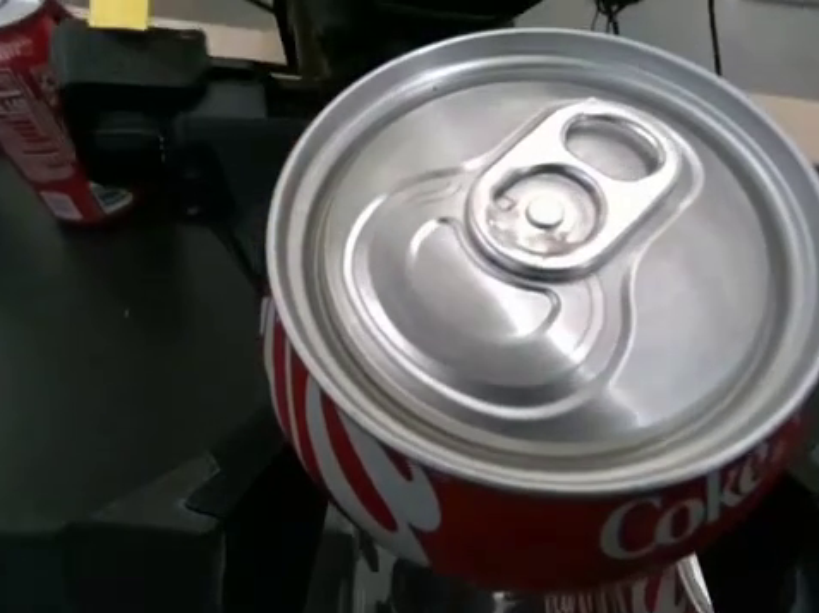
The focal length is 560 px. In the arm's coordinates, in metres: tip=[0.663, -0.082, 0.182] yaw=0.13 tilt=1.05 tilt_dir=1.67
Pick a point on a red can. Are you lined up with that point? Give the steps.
Red can: at (558, 327)
Spot straight below the gripper: (481, 405)
Offset right in the image ~ 0.002 m
Offset up in the image ~ -0.017 m, after correcting for the viewing angle (in raw pixels, the point is above the landing spot)
Image right, in the arm's axes = (cos(yaw), sin(yaw)) = (cos(0.13), sin(0.13)) = (0.992, 0.130)
Image up, in the arm's axes = (-sin(yaw), cos(yaw)) = (-0.130, 0.992)
Move = offset right * image right + offset up * image up = 0.002 * (0.992, 0.130) + (-0.017) * (-0.130, 0.992) = (0.004, -0.017) m
New position = tip + move = (0.663, -0.082) + (0.004, -0.017) = (0.667, -0.099) m
Distance to move = sqrt(0.004**2 + (-0.017)**2) = 0.017 m
Lined up (within 0.02 m)? 0.017 < 0.02, so yes
